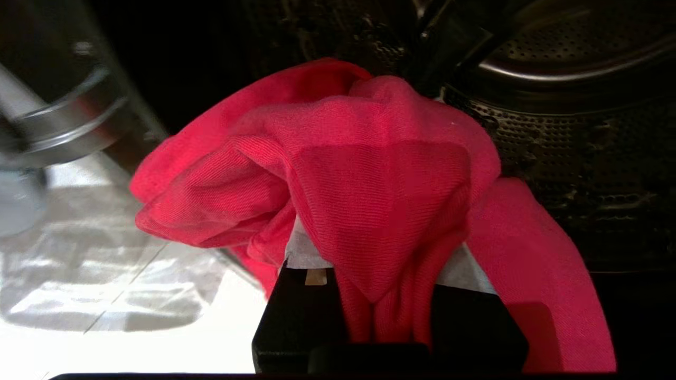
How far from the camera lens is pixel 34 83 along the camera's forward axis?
0.734 feet

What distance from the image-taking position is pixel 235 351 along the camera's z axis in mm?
655

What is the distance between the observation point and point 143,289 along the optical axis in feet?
2.242

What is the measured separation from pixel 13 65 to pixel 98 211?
63.1 cm

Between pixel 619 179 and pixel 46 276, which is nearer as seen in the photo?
pixel 619 179

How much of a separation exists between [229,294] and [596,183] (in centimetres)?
65.8

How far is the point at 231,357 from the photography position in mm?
650

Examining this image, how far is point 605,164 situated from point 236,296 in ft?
2.202

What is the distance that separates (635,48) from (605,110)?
10.3 centimetres

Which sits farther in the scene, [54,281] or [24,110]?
[54,281]

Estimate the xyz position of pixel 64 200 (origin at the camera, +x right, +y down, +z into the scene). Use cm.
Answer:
(-61.0, 2.1, 73.8)

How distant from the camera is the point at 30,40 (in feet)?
0.700

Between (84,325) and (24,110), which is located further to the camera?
(84,325)

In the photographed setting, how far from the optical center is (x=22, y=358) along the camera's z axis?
61.3 cm

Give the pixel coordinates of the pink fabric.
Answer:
(379, 185)

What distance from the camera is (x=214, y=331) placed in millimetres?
666

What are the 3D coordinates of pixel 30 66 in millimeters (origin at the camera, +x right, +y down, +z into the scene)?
(-203, -81, 219)

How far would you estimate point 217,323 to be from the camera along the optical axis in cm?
67.2
